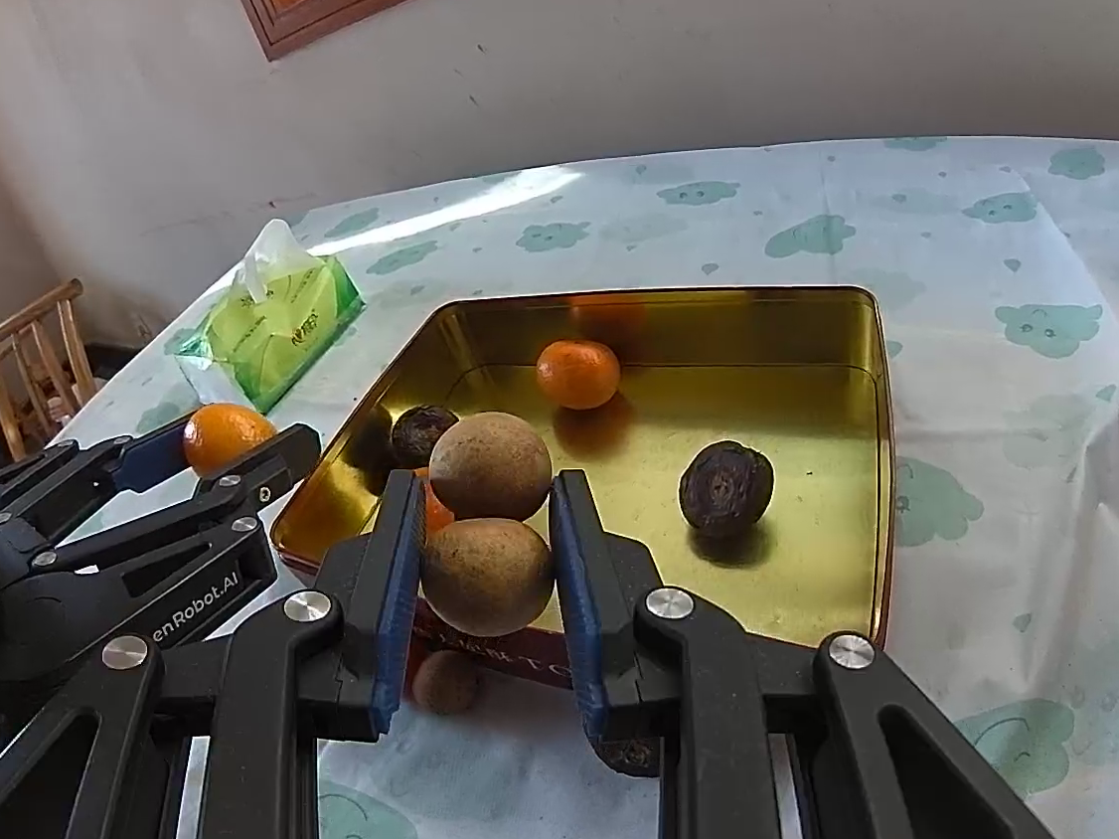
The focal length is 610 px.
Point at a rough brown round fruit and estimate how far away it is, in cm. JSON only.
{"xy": [487, 462], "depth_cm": 11.6}
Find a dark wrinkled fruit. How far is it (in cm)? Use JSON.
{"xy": [724, 489], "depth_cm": 21.4}
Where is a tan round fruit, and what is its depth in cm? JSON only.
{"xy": [487, 570], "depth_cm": 10.1}
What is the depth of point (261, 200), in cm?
110.2
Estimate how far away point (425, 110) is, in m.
0.793
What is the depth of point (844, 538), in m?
0.198
